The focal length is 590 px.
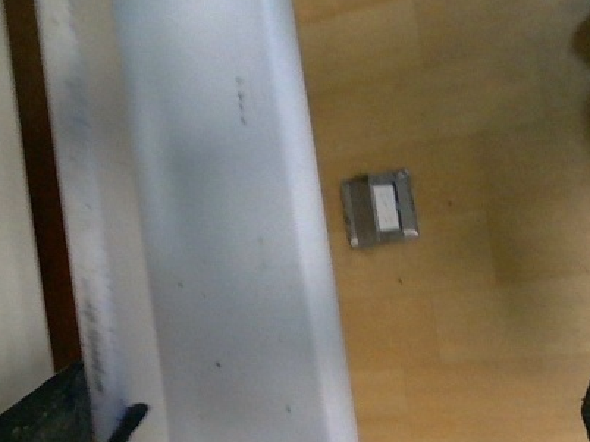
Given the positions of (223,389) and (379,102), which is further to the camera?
(379,102)

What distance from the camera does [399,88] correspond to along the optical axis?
3.281 feet

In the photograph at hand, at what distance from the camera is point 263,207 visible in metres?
0.258

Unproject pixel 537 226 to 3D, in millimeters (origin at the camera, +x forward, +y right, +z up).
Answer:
(909, 372, -10)

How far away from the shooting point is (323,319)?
251 millimetres

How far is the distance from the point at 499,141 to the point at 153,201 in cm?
78.8

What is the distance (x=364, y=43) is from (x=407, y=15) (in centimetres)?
8.0

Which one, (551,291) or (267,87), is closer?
(267,87)

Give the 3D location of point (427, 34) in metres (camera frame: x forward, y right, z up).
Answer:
(0.993, 0.216, 0.302)

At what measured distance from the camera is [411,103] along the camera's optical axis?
99.3 centimetres

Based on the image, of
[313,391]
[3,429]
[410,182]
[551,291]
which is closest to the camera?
[3,429]

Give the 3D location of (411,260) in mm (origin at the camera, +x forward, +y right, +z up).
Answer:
(964, 191, -66)

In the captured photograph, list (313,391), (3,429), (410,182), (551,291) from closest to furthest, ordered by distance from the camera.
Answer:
(3,429) < (313,391) < (551,291) < (410,182)

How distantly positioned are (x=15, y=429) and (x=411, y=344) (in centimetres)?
89.8

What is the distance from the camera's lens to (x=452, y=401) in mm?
886

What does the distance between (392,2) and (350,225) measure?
376 mm

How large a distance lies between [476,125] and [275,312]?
791 mm

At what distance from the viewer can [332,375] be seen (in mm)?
249

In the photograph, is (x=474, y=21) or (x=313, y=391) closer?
(x=313, y=391)

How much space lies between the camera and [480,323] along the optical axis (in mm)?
900

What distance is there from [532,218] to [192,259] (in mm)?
767

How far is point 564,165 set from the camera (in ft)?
2.999

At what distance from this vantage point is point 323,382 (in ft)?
0.813
